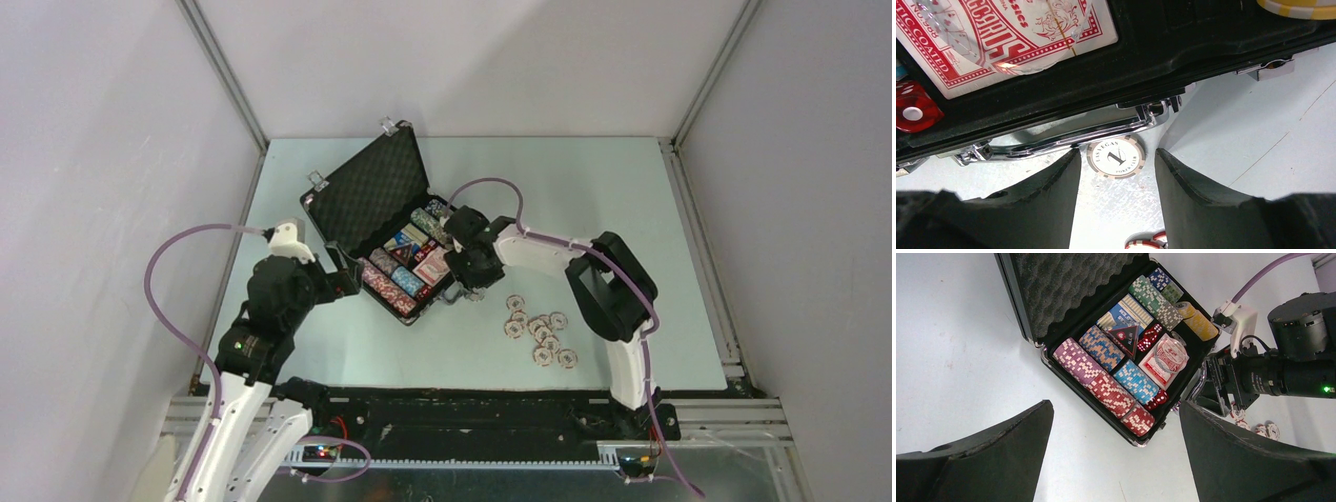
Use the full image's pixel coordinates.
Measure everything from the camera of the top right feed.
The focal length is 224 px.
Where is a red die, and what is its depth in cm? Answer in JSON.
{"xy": [914, 111], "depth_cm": 10.2}
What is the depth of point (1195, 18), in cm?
8.4
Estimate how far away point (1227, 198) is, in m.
0.066
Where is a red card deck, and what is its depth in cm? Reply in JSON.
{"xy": [1000, 37], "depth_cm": 8.7}
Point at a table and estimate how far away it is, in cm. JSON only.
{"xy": [1228, 130], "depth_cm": 13.7}
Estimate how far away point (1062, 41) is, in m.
0.086
